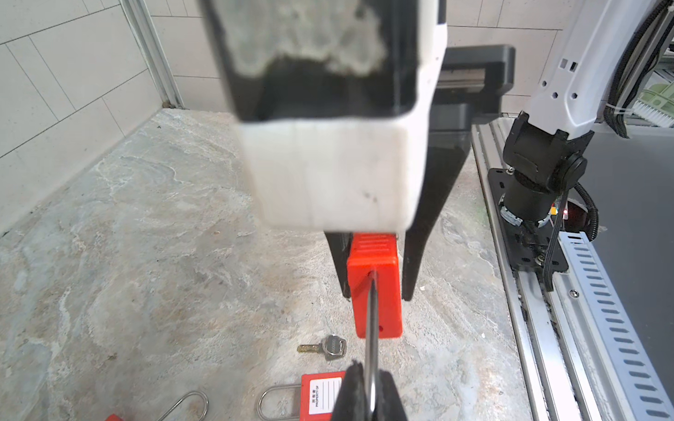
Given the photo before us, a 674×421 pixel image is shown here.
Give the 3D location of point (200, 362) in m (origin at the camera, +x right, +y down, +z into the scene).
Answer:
(-0.144, 0.151, 0.346)

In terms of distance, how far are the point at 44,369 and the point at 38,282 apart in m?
0.13

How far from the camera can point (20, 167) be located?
53.9 cm

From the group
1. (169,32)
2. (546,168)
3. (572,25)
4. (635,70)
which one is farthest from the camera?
(169,32)

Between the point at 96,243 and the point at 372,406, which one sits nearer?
the point at 372,406

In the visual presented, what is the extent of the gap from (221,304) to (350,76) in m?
0.40

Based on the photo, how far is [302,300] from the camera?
38.8 cm

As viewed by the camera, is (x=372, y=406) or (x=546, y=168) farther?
(x=546, y=168)

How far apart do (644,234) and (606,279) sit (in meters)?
0.12

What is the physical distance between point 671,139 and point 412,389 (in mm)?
715

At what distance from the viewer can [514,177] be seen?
1.340ft

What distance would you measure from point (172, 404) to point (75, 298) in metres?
0.20

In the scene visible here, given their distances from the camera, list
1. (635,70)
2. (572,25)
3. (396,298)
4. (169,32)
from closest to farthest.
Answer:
(396,298)
(572,25)
(635,70)
(169,32)

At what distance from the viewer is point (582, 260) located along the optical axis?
0.39m

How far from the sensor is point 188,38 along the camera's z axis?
72.0 centimetres

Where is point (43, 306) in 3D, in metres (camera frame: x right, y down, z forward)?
(-0.357, 0.108, 0.408)

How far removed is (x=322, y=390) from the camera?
297mm

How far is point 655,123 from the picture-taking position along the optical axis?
0.61 metres

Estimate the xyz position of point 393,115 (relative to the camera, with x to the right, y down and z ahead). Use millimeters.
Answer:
(8, -13, 44)

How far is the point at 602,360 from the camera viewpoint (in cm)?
30.7

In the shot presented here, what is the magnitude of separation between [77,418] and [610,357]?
1.762 ft

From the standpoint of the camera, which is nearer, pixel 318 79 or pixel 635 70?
pixel 318 79

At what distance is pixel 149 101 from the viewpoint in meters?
0.77
